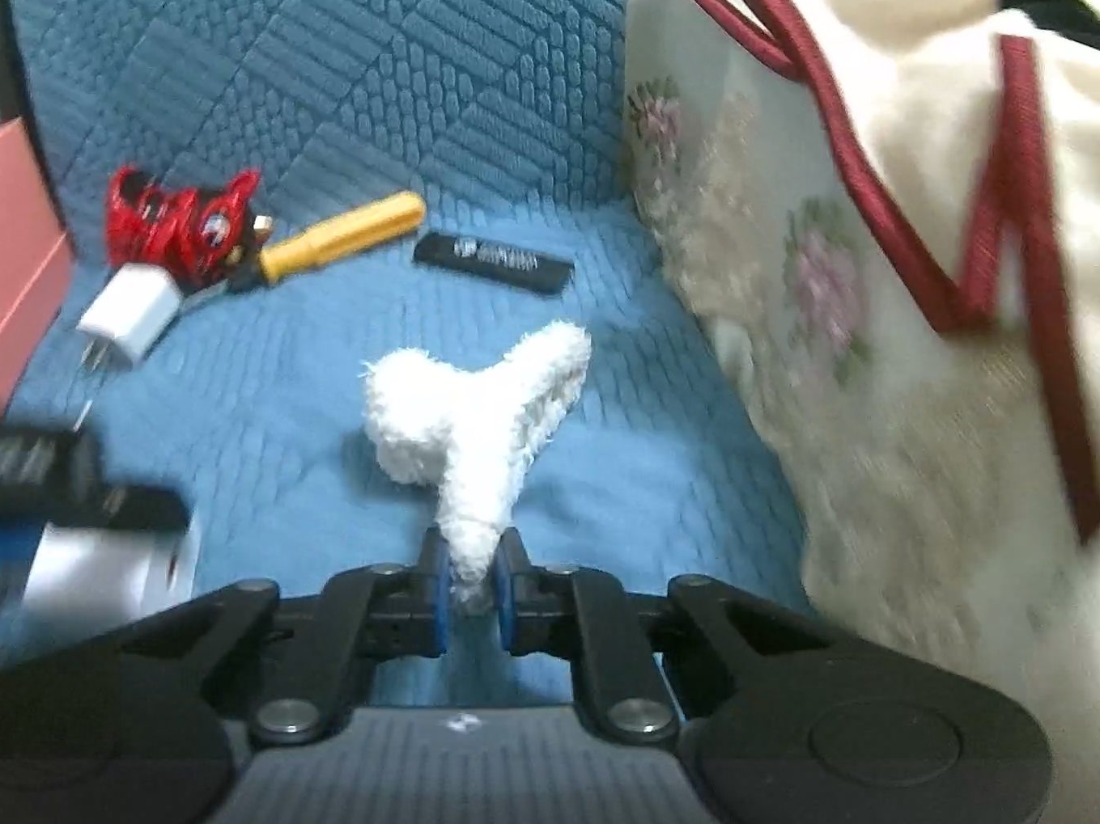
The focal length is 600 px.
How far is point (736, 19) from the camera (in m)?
0.194
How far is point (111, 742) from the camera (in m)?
0.046
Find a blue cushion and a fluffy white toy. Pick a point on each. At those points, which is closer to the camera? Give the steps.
Blue cushion: at (312, 400), depth: about 24.4 cm
Fluffy white toy: at (473, 424), depth: about 15.3 cm
Compare the depths: 15.3 < 24.4
Closer: fluffy white toy
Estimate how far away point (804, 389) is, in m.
0.179
